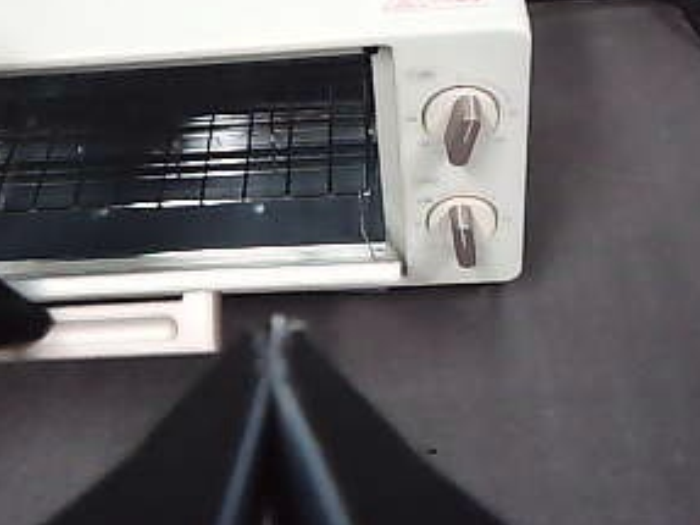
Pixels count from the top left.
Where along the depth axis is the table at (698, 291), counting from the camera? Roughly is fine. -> It's about 25 inches away.
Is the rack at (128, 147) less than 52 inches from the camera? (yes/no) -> Yes
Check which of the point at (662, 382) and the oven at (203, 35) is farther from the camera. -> the point at (662, 382)
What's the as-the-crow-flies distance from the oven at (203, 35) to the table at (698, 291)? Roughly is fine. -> Best guess: 13 inches.
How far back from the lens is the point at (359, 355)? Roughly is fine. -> The point at (359, 355) sits about 25 inches away.
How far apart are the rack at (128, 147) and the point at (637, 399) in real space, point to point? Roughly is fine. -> The distance is about 13 inches.
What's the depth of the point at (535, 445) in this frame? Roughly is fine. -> Somewhere near 23 inches.
